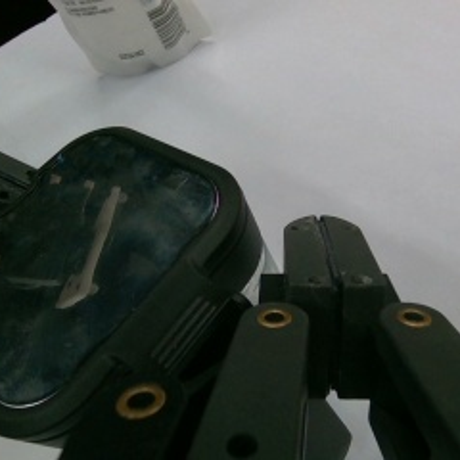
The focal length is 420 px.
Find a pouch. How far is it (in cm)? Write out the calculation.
Location: (135, 29)
Edge pixels: (73, 38), (207, 38)
Apparent span = 207 - 73 = 134 px
Real span ≈ 9.8 cm
Depth = focal length * real span / apparent span = 420 * 9.8 / 134 = 30.7 cm
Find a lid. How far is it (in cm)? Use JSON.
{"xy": [79, 278], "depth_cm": 9.5}
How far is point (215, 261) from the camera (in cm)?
9.4
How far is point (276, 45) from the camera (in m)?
0.304
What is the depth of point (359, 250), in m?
0.088
